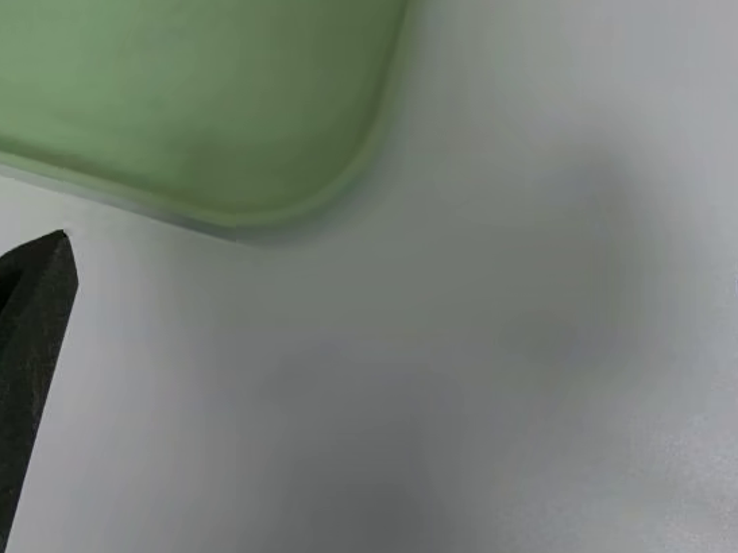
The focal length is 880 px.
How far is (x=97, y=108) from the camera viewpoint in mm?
227

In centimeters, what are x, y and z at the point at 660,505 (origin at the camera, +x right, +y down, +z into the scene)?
(6.6, 5.2, 20.1)

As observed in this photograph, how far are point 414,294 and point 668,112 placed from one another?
0.07 metres

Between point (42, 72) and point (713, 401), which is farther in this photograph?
point (42, 72)

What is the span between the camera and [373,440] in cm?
21.2

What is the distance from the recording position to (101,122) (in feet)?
0.74

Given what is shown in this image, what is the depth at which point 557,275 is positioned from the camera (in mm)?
208

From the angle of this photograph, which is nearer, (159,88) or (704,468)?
(704,468)

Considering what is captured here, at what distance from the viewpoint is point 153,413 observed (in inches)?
8.72

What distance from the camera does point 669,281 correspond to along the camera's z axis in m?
0.20

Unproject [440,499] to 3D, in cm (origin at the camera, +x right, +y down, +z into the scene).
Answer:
(1.7, 5.3, 20.9)

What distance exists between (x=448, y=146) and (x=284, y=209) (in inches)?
1.69

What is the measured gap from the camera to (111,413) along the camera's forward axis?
0.732 ft

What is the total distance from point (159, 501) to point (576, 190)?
0.13 m

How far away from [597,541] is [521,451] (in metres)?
0.03

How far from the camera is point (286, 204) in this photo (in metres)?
0.22

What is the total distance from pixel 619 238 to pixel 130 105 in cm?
12.6

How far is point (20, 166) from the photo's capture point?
223mm

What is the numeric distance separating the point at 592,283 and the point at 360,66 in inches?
3.01

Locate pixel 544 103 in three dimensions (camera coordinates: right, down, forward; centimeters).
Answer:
(4.1, -4.1, 21.1)
